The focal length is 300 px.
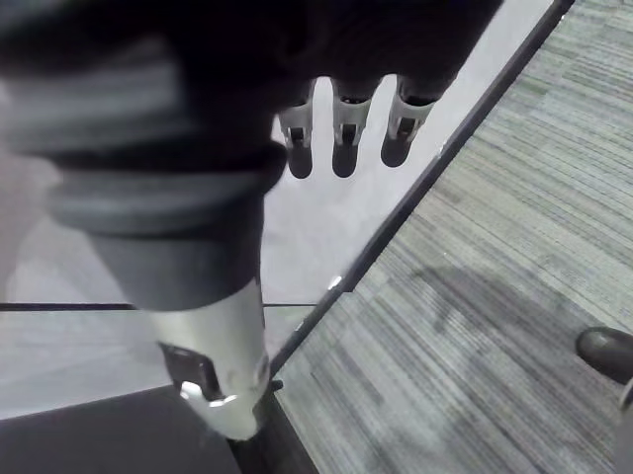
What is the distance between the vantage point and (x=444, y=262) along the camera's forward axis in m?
0.614

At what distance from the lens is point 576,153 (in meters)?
0.515

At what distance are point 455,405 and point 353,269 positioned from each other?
333 millimetres

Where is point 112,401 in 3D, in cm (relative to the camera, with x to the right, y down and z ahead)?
(-32.4, 25.6, 49.4)

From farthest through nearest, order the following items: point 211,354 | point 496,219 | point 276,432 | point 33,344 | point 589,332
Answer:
1. point 276,432
2. point 496,219
3. point 589,332
4. point 33,344
5. point 211,354

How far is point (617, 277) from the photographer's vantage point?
0.452m

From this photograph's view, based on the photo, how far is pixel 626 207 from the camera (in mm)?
461

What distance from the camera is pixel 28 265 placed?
29.5 cm

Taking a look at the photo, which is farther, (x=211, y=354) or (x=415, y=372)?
(x=415, y=372)

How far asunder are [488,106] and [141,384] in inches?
33.44

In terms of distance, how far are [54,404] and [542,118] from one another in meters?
0.941

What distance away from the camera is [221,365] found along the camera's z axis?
0.263ft

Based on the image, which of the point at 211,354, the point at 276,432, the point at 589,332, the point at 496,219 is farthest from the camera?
the point at 276,432

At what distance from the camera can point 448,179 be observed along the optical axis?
2.104ft

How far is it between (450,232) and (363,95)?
58.1 centimetres

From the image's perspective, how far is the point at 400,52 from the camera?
2.28 inches

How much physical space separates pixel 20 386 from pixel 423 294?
0.665 metres

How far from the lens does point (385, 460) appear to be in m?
0.612

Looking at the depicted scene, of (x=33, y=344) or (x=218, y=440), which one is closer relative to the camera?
(x=33, y=344)

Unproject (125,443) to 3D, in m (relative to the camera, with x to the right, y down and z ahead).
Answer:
(-0.281, 0.303, 0.457)

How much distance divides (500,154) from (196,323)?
2.271ft

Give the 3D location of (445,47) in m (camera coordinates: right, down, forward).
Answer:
(0.028, -0.040, 0.060)

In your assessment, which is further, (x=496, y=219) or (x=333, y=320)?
(x=333, y=320)
